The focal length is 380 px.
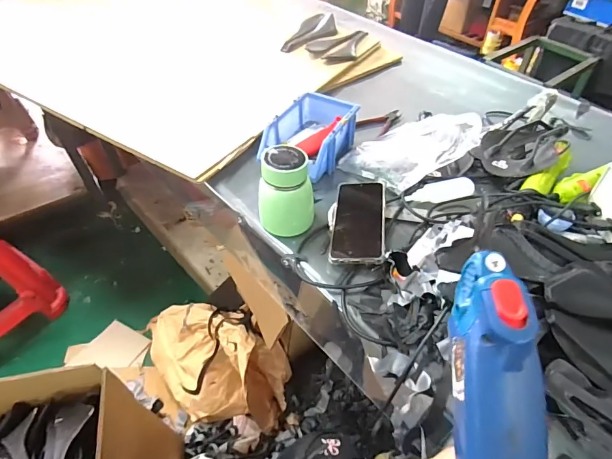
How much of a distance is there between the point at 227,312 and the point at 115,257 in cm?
89.4

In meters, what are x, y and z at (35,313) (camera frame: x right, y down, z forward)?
(-0.956, 0.297, 1.386)

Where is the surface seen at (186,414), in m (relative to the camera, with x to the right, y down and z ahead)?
(-0.370, 0.575, 1.188)

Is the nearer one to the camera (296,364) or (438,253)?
(438,253)

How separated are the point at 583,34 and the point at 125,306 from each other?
9.289 feet

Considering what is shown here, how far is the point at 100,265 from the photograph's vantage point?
1674 millimetres

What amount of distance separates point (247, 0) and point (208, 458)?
5.579ft

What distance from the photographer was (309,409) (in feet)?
3.35

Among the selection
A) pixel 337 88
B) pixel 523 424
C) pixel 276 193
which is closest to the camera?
pixel 523 424

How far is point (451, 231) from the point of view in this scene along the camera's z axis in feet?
1.77

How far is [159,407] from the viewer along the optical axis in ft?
3.97

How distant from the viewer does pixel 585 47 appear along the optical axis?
6.968 ft

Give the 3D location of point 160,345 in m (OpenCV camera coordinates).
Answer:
(-0.464, 0.369, 1.227)

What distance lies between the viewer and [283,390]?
1035 millimetres

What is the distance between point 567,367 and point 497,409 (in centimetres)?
29.6

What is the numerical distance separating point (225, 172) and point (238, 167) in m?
0.03

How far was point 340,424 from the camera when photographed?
100.3 cm

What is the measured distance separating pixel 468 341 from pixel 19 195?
209.9cm

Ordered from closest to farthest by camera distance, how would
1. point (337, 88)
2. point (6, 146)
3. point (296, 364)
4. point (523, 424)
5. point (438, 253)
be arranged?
point (523, 424)
point (438, 253)
point (337, 88)
point (296, 364)
point (6, 146)

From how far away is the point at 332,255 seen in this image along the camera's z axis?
529mm

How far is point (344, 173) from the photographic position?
68.2 centimetres

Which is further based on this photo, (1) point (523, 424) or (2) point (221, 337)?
(2) point (221, 337)
